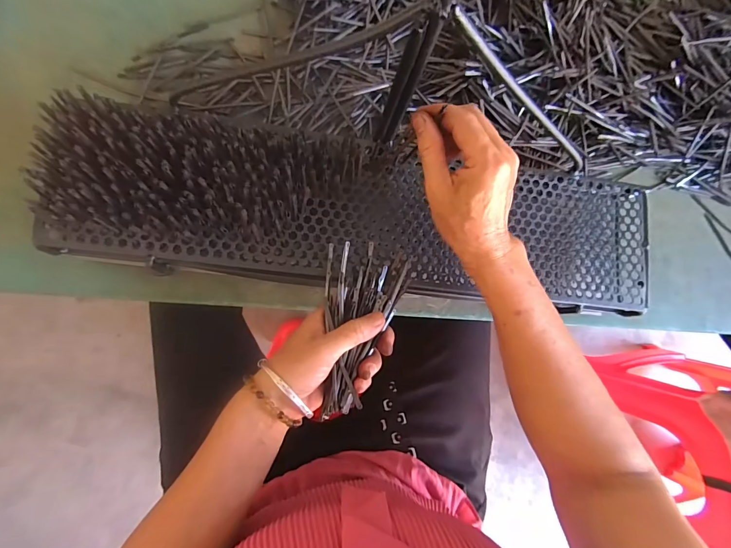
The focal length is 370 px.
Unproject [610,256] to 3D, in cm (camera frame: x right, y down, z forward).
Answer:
(26.6, -1.9, 39.7)

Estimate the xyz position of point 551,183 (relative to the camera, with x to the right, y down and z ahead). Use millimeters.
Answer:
(200, -98, 394)

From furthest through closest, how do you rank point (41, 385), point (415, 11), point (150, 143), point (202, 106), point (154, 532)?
1. point (41, 385)
2. point (202, 106)
3. point (150, 143)
4. point (154, 532)
5. point (415, 11)

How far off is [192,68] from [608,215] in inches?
19.89

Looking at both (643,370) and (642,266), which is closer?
(642,266)

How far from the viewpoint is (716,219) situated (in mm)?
526

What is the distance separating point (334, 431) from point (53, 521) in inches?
38.09

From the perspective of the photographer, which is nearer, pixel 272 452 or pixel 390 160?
pixel 272 452

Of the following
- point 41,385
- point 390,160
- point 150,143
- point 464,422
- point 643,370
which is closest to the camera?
point 150,143

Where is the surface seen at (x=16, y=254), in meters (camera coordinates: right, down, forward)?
(-0.365, -0.021, 0.383)

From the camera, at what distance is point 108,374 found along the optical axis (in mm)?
924

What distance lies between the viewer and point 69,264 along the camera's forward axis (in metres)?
0.39

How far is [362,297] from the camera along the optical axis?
324 mm

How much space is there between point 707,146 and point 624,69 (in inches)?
7.43

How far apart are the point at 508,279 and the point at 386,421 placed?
25.9 cm

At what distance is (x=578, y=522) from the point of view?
0.28m

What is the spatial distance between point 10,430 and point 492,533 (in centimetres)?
126.6

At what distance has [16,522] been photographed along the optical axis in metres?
0.90

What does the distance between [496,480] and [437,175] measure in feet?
3.58

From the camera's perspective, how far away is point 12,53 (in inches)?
16.64

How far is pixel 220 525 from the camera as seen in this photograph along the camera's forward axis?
0.28m

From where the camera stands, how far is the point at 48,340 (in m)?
0.87
